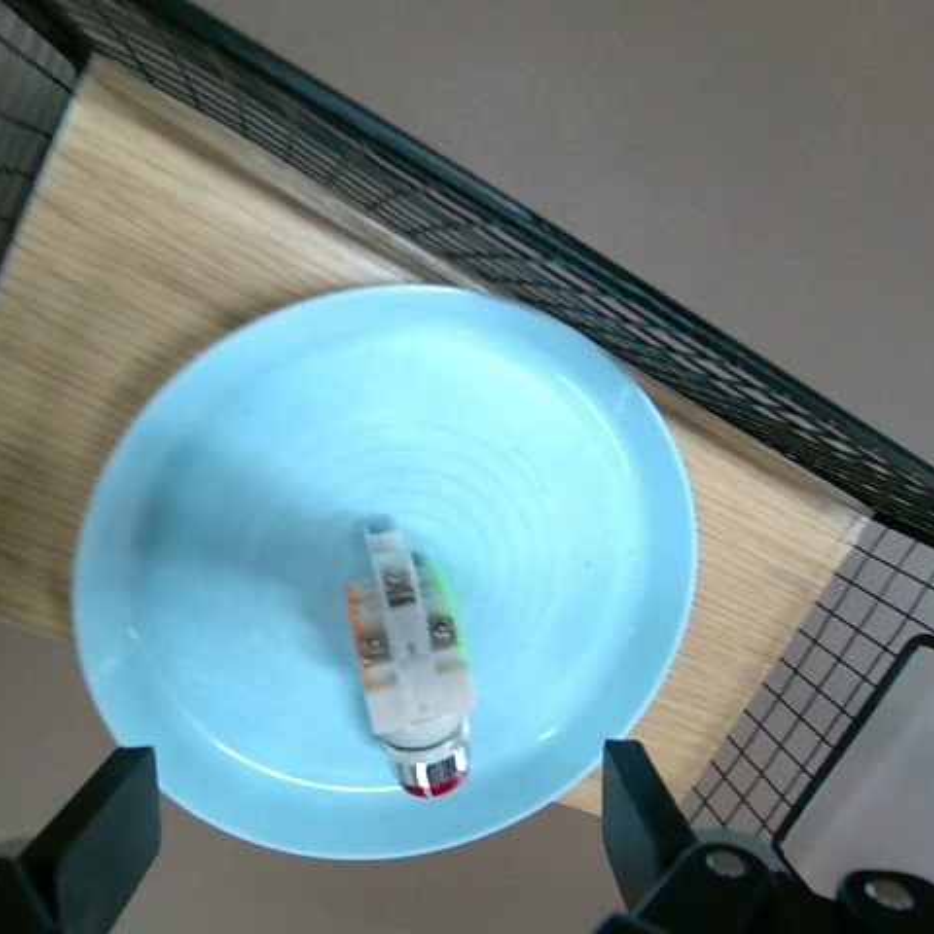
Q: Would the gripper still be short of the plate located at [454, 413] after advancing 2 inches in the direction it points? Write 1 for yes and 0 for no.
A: 1
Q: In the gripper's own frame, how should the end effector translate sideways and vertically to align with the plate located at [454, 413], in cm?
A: right by 1.7 centimetres; up by 7.5 centimetres
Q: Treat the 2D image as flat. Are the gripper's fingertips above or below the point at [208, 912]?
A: above
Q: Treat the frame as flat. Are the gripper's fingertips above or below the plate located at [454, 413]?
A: below
